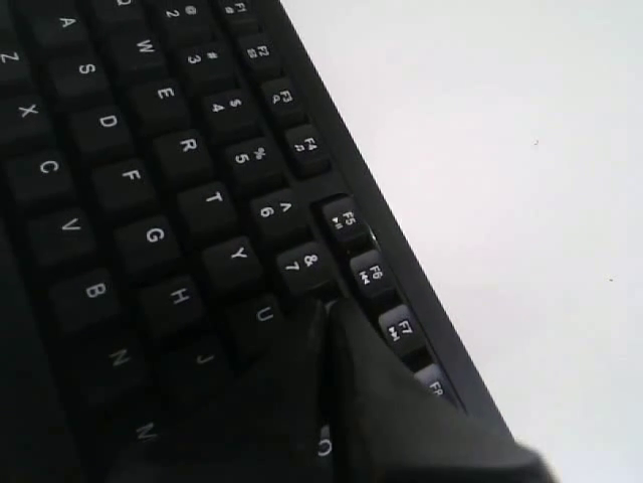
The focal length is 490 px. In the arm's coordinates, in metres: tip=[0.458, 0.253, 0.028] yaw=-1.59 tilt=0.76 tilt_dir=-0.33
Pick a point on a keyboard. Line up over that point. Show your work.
Keyboard: pixel (191, 191)
Spot straight below the gripper: (303, 366)
Offset right in the picture ≈ -0.035 m
Offset up in the picture ≈ 0.049 m
Picture right, in the arm's axes = (cos(yaw), sin(yaw)) = (cos(-1.59), sin(-1.59)) = (-0.019, -1.000)
Picture up, in the arm's axes = (-sin(yaw), cos(yaw)) = (1.000, -0.019)
Move = offset right * picture right + offset up * picture up = -0.035 * (-0.019, -1.000) + 0.049 * (1.000, -0.019) = (0.050, 0.034) m
Target = tip + move = (0.458, 0.253) + (0.050, 0.034) = (0.508, 0.287) m
Distance to move = sqrt(0.050^2 + 0.034^2) = 0.060 m
Lined up before moving (within 0.02 m)? 0.060 >= 0.02, so no
